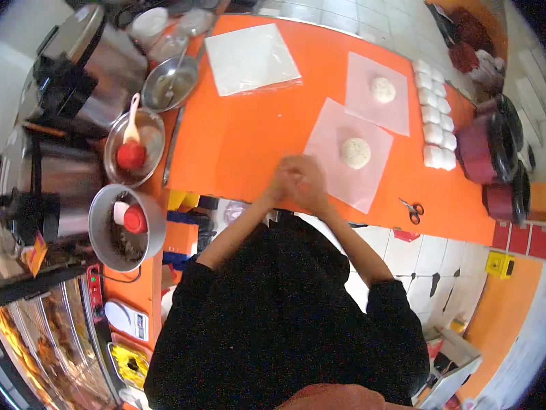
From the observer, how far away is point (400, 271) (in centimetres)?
149.8

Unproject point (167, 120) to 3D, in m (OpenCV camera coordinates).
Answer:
(-0.314, -0.255, 0.537)

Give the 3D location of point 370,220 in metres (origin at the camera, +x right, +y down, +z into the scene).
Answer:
(0.281, 0.043, 0.558)

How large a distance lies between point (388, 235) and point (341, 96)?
48.77 inches

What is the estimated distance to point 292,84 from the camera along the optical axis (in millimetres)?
535

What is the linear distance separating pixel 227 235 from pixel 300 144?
1.050 feet

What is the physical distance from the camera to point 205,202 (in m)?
1.228

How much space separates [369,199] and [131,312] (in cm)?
85.3

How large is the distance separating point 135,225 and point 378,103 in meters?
0.807

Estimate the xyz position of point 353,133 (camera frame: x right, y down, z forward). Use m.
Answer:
(0.236, -0.206, 0.558)

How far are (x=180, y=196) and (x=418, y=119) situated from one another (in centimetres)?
122.5

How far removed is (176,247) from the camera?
1.039m

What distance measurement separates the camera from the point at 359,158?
1.686ft

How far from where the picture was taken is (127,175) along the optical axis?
1.703ft

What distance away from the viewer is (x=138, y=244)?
0.574 meters

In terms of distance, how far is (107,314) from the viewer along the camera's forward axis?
1.708 ft

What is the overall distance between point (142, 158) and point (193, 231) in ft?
1.966

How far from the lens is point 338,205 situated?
21.03 inches
